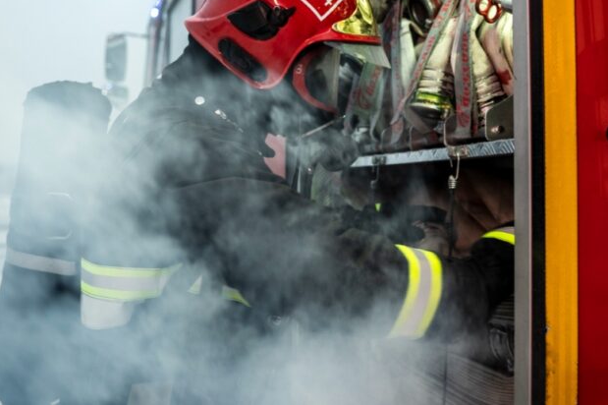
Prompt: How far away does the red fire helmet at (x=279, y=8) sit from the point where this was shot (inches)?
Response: Around 56.5 inches.

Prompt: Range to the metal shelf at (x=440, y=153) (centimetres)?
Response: That's 151.9 centimetres.

